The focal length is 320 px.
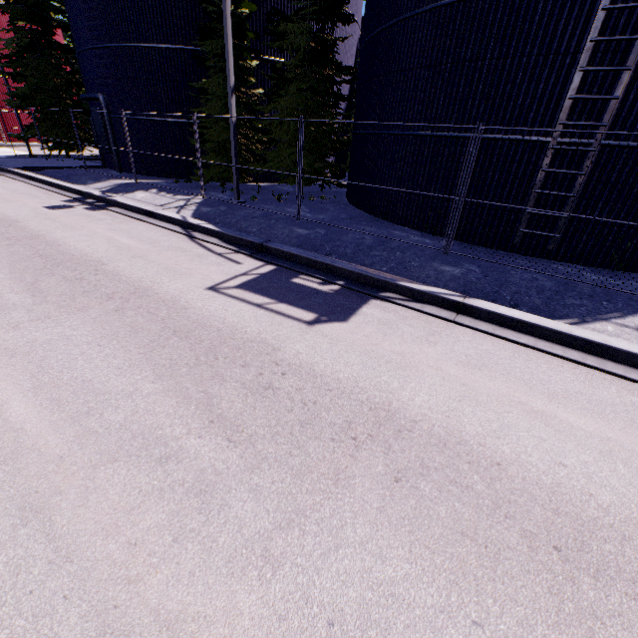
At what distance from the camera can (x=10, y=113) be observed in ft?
113

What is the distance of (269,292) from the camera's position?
6324 mm

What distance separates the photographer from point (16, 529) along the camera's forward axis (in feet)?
7.89

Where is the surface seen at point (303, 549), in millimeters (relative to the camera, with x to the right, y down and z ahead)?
(-117, 1748, 2416)

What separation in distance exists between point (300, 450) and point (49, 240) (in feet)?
29.4

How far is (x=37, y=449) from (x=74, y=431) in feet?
0.97

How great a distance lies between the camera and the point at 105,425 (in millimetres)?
3293

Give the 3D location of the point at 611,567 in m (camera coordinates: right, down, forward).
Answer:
(2.24, 1.91, 2.45)

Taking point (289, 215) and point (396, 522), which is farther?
point (289, 215)

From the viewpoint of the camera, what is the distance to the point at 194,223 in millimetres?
9500

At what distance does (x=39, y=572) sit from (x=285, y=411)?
221 cm

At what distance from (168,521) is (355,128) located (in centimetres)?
1583

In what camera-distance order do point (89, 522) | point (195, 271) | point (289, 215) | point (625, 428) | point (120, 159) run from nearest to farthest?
1. point (89, 522)
2. point (625, 428)
3. point (195, 271)
4. point (289, 215)
5. point (120, 159)

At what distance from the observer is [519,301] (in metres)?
6.82

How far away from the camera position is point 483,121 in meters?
8.83

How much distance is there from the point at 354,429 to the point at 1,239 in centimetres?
999

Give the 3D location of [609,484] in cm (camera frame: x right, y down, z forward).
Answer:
(280, 160, 307)

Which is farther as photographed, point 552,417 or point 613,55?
point 613,55

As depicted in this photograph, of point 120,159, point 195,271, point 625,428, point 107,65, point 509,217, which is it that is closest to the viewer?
point 625,428

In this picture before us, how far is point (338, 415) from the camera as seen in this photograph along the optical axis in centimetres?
362

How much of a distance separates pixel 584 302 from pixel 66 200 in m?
16.9

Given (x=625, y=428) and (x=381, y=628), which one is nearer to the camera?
(x=381, y=628)

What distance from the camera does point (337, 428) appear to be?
346cm
